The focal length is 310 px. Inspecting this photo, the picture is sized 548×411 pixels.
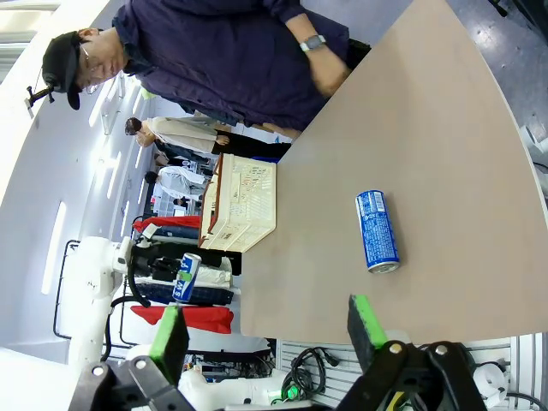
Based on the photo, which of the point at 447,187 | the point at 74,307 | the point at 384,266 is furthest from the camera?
the point at 74,307

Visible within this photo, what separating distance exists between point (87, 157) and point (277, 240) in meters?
4.184

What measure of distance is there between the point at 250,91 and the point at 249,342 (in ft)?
8.979

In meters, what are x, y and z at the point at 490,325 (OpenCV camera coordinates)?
(0.262, 0.135, 0.289)

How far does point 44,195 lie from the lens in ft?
9.024

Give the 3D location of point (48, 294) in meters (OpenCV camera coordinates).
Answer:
(-2.602, 0.945, 2.816)

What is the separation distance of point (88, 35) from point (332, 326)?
3.071ft

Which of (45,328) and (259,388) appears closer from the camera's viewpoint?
(259,388)

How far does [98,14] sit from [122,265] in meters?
3.705

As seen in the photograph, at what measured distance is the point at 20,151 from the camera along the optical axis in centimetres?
218.1

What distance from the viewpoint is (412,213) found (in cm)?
45.7

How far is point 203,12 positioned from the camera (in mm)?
616

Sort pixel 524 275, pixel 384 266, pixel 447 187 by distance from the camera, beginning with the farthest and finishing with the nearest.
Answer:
pixel 384 266, pixel 447 187, pixel 524 275

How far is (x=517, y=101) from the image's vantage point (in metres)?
1.030

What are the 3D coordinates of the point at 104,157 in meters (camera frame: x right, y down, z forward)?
(-2.925, -0.958, 4.741)

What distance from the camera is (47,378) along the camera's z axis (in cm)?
148.8

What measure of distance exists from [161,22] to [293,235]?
2.234 ft

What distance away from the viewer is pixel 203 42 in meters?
0.675

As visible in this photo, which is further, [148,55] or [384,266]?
[148,55]

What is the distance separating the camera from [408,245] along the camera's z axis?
45.5cm

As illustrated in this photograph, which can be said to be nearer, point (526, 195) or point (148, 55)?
point (526, 195)

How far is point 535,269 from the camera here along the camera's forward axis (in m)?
0.246

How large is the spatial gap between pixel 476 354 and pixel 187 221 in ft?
7.408
